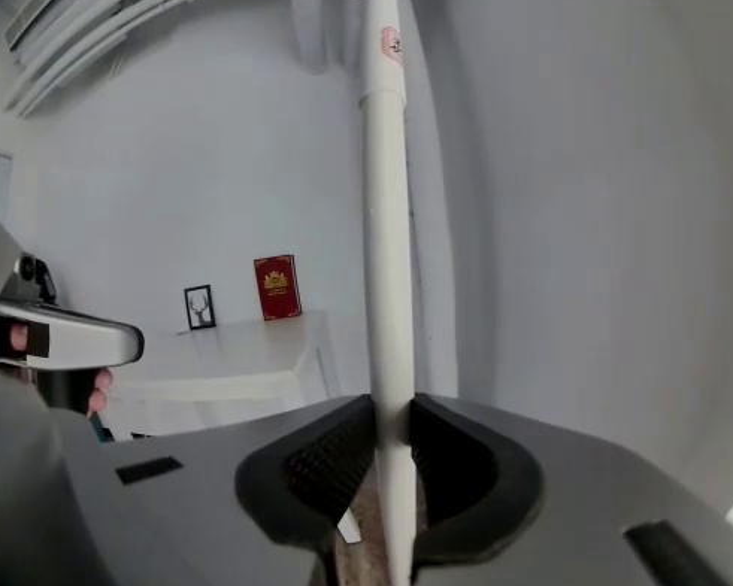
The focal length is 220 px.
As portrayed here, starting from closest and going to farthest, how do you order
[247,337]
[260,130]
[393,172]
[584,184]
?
[393,172] < [584,184] < [247,337] < [260,130]

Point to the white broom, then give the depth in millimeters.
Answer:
(384, 208), 95 millimeters

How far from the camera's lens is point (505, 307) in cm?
57.7

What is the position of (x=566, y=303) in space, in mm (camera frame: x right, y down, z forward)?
(403, 24, 354)

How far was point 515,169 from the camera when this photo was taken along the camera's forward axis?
0.432m

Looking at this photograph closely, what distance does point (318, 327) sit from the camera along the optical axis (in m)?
0.787

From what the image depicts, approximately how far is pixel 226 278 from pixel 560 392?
126.8 cm

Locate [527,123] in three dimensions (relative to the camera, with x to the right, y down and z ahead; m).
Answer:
(0.344, -0.380, 0.347)

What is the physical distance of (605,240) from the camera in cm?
24.5

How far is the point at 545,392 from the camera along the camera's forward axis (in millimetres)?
427

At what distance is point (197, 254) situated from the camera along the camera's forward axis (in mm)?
955

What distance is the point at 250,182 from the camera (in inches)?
36.76

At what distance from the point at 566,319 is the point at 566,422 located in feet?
0.803

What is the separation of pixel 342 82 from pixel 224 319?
4.232ft

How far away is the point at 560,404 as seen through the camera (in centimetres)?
37.3

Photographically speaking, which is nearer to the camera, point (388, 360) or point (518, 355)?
point (388, 360)

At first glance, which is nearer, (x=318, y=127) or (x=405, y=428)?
(x=405, y=428)

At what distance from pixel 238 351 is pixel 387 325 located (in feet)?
2.180
